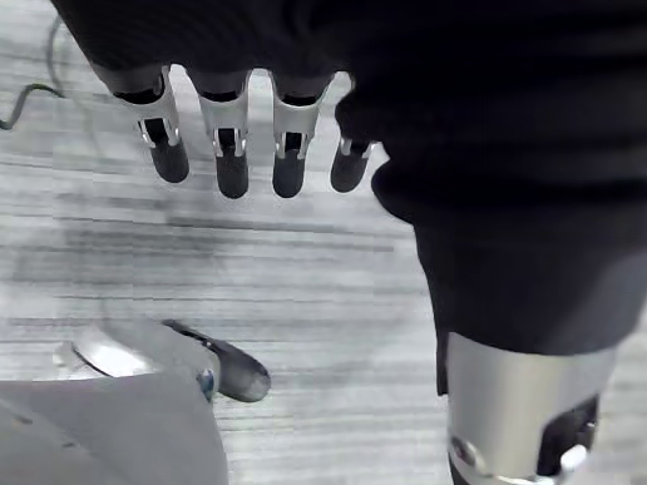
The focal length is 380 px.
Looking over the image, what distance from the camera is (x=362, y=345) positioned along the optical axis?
0.60 meters

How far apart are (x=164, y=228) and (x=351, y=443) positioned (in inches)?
16.66

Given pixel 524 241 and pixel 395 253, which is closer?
pixel 524 241

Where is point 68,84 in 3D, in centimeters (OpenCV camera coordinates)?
(-38.1, -23.5, 54.5)

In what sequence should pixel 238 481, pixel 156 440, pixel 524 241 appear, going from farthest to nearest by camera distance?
pixel 238 481 → pixel 156 440 → pixel 524 241

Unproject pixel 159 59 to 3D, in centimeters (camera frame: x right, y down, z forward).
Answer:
(-3.8, -4.3, 8.7)

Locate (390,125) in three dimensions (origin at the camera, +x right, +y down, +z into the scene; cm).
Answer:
(1.1, -1.9, 6.4)

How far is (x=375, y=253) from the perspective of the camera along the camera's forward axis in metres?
0.64

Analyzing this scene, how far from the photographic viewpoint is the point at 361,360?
595mm

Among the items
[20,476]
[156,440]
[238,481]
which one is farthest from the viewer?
[238,481]

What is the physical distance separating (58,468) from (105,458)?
2.3 cm

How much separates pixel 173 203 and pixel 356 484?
1.630 ft

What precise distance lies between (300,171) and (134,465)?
0.458 ft

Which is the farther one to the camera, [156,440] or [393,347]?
[393,347]

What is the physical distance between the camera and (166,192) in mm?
558

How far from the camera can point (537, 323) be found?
6.2 cm

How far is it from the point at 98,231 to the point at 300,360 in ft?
1.14

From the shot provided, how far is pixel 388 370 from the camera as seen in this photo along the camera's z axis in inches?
23.74

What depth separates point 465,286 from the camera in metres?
0.07

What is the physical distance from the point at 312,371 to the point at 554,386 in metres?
0.53

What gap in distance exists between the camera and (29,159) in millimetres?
514

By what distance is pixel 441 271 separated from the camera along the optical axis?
0.07 metres

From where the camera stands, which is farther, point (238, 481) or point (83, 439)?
point (238, 481)
